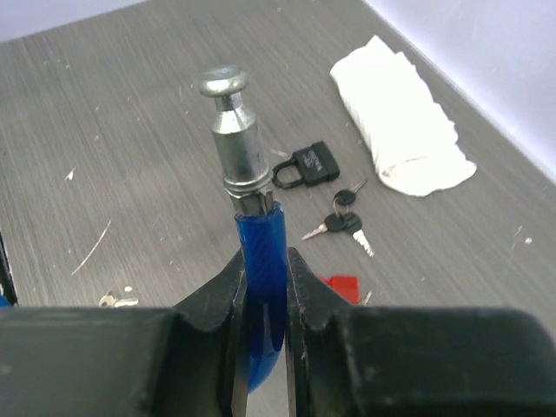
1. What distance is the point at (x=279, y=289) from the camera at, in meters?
0.102 m from the camera.
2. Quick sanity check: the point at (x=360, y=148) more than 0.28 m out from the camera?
yes
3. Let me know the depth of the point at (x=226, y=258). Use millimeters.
Its depth is about 424 mm.
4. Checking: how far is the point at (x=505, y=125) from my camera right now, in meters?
The camera is 0.538 m from the point at (x=505, y=125).
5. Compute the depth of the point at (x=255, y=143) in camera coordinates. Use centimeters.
It's about 7.6 cm away.
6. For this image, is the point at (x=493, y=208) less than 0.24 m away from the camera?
no
